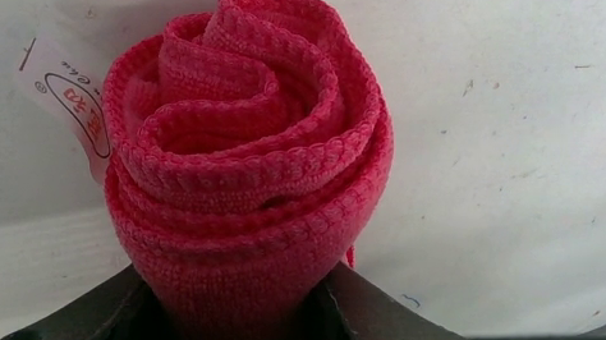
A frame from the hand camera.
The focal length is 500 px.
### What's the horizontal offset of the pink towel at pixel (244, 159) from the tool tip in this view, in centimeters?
Right by 0.3cm.

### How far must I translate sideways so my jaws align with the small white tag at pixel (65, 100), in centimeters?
Left by 4.6cm.

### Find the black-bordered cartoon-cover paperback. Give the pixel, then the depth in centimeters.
I'd need a view that shows the black-bordered cartoon-cover paperback, and this one doesn't.

